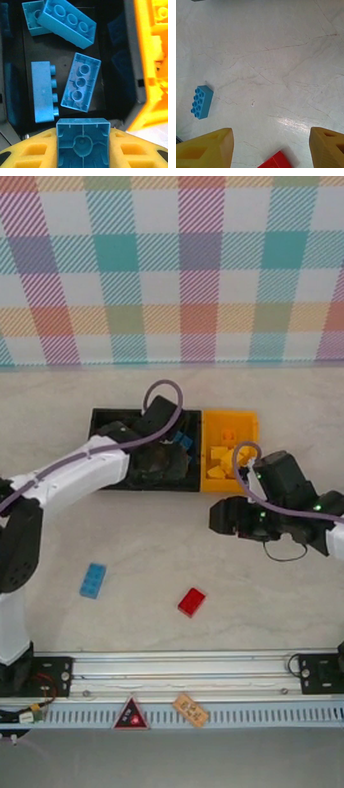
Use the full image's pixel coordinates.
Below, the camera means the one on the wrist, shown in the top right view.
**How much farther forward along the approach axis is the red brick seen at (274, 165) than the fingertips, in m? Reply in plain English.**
Projected onto the approach axis, the distance from the fingertips to the red brick seen at (274, 165) comes to 0.070 meters.

